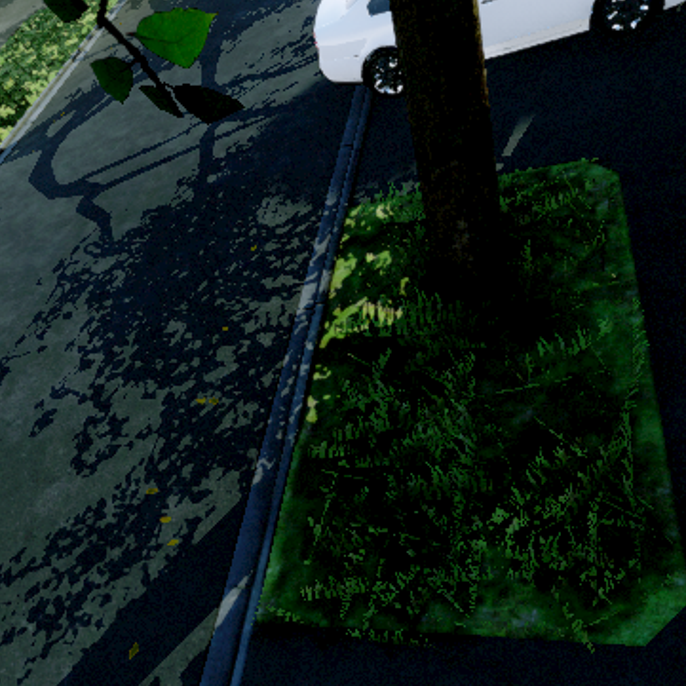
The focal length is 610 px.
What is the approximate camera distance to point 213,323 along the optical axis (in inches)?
252

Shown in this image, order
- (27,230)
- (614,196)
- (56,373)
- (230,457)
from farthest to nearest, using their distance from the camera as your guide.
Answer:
(27,230) → (56,373) → (614,196) → (230,457)

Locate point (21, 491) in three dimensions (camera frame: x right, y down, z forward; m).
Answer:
(-3.03, 1.42, 5.67)

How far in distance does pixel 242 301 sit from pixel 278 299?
419 millimetres

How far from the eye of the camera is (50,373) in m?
6.69

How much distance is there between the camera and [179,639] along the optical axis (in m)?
4.26

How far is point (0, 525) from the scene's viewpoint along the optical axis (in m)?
5.47

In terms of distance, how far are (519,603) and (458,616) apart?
387mm

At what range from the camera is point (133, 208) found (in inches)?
334

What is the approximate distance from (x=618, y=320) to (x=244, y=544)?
337cm

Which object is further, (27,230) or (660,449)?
(27,230)

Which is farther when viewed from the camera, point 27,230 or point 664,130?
point 27,230

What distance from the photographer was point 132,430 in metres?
5.75

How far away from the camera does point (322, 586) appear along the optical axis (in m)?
4.08

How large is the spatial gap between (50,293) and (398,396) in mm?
5049

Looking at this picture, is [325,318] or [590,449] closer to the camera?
[590,449]

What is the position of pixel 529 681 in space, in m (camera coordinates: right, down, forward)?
(1.07, 1.95, 3.34)

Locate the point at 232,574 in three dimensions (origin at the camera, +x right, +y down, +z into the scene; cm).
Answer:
(-83, 177, 448)

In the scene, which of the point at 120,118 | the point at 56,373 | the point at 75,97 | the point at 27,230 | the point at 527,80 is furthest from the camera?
the point at 75,97

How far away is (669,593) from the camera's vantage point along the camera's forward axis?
3403 millimetres

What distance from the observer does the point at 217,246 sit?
730 centimetres

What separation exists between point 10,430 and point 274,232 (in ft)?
11.6

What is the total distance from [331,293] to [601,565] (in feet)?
11.8
